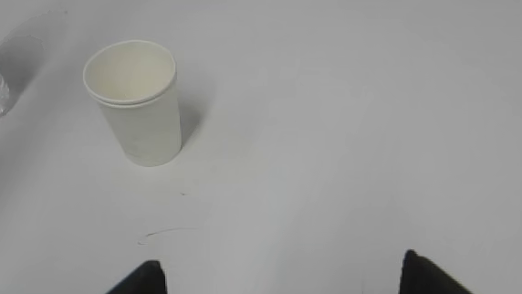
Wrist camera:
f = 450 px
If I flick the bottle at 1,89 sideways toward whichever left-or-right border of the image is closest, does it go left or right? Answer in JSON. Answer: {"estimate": "left"}
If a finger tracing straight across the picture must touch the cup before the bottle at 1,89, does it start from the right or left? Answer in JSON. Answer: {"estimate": "right"}
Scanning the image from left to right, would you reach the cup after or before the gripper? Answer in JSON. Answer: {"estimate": "before"}
